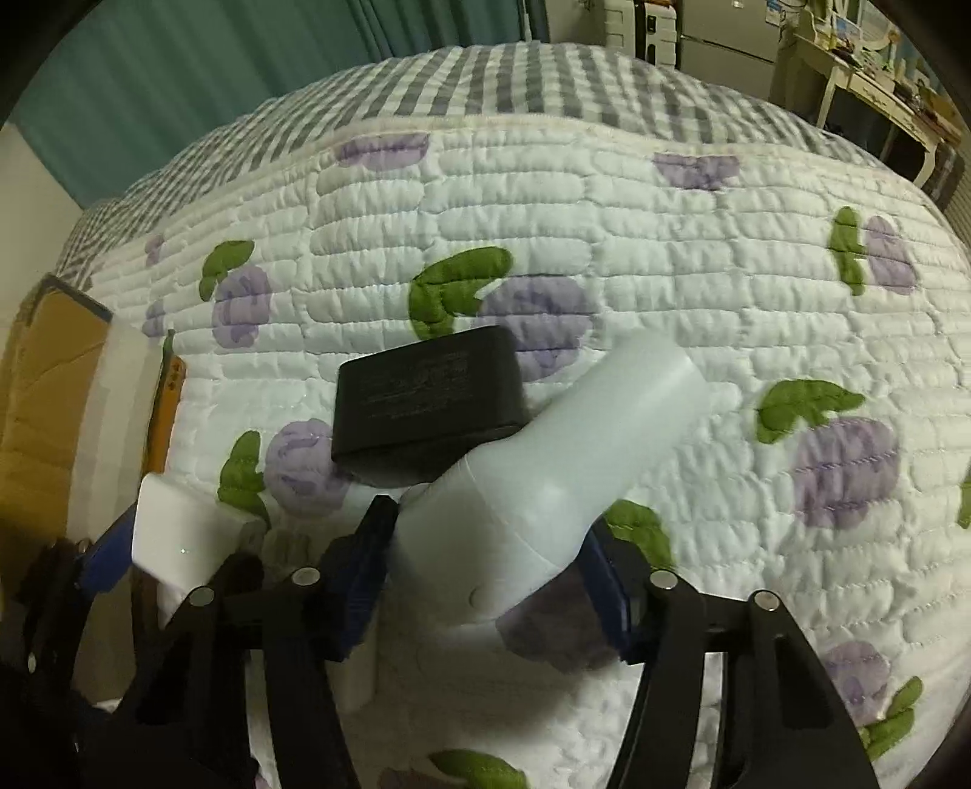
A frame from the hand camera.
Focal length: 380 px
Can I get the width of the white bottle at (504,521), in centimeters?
3
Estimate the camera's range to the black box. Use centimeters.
11
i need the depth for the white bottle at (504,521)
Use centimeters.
9
